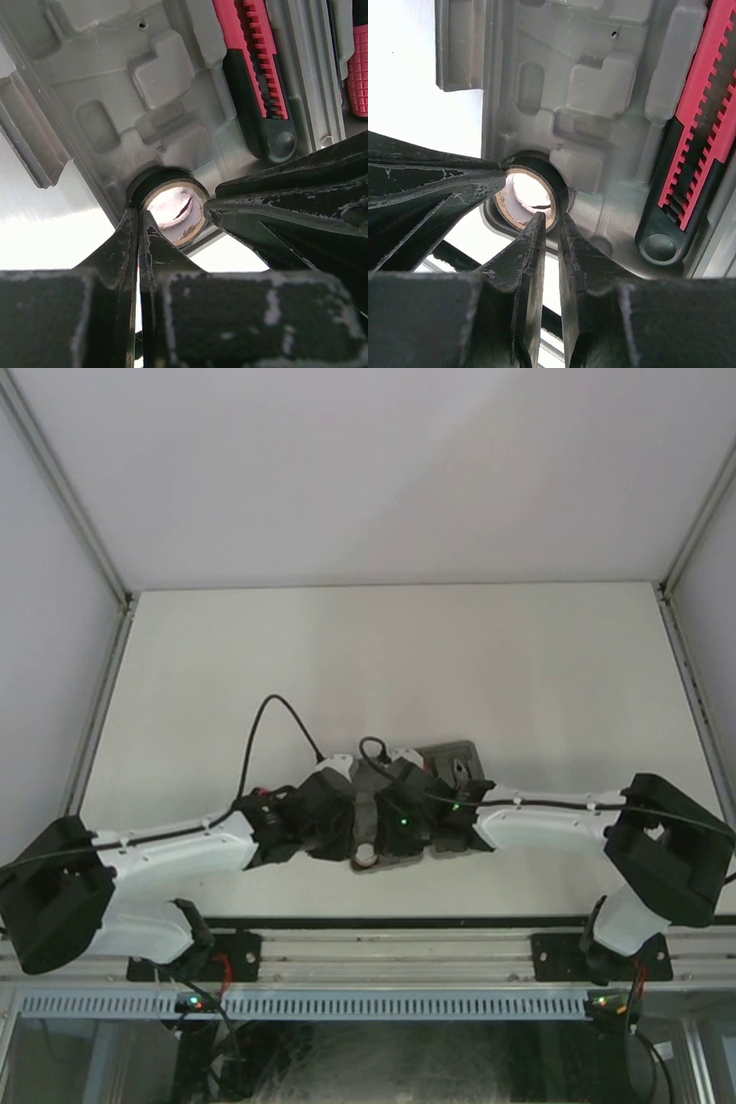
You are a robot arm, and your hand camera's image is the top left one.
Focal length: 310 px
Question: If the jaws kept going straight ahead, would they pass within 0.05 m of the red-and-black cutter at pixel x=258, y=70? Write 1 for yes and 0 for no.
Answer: 0

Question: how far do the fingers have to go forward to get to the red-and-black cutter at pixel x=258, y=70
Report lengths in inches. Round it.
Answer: About 2 in.

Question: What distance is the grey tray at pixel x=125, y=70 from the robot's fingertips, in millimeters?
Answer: About 69 mm.

